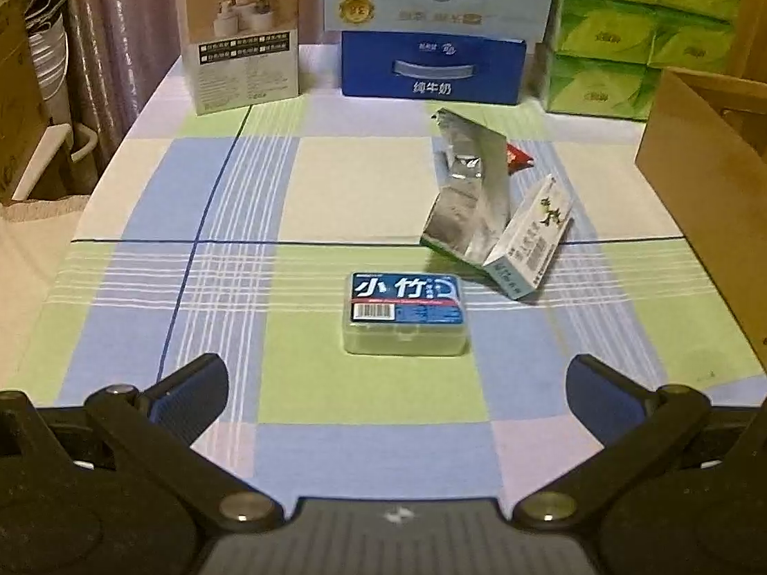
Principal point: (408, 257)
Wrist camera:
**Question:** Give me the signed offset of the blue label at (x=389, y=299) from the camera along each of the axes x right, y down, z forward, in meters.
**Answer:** (-0.007, 0.045, 0.353)

